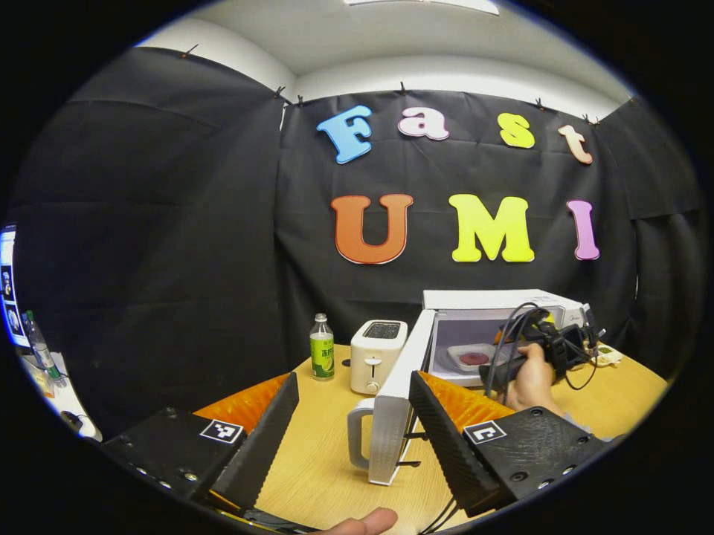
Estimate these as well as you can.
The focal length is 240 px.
Q1. How far into the scene is the surface at (428, 252), counting from the camera?
A1. 82.6 cm

Q2. Work out how far the surface at (174, 231) is from the camera's viewpoint.
A2. 57.2 cm

Q3. Judging from the image, how far is the surface at (466, 120) from the surface at (546, 176)?
A3. 45.8 cm

Q4. Identify whichever of the surface at (466, 120) and the surface at (454, 428) lies farther from the camera.
A4. The surface at (466, 120)

Q5. The surface at (428, 252) and the surface at (222, 295): distance?
A5. 73.7 cm

Q6. If I drew a straight line from the surface at (518, 194) to the surface at (174, 231), how long would it be?
A6. 125.0 cm

Q7. Let me know the depth of the surface at (518, 194).
A7. 76.0 cm

Q8. Is the camera more than 40 cm away from the surface at (222, 295)?
A8. Yes

